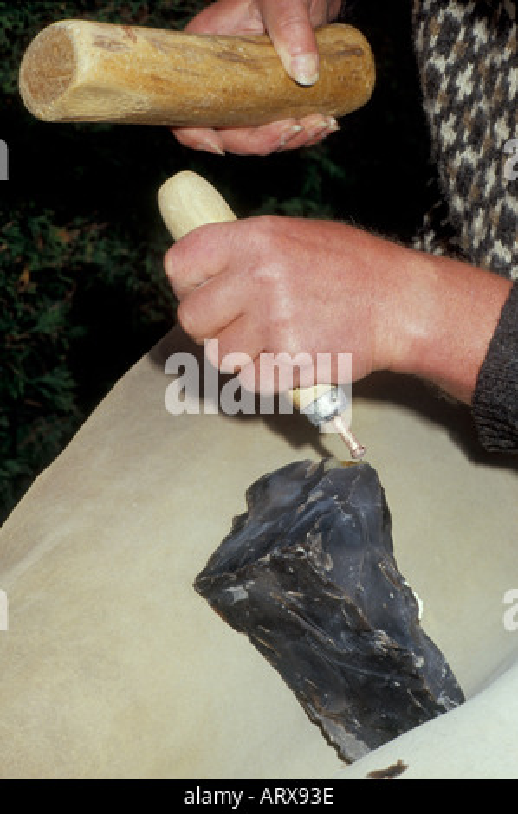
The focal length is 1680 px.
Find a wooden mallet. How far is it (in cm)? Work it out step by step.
Position in the image: (186, 75)
Edge pixels: (19, 75), (373, 78)
Size in pixels = √((373 - 19)² + (78 - 75)²) = 354 px
Actual size ≈ 18.5 cm
Distance from the camera = focal length · actual size / size in pixels = 1680 · 18.5 / 354 = 87.8 cm
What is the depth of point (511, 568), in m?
0.968
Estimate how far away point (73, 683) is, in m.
0.887
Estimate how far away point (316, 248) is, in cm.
89.5
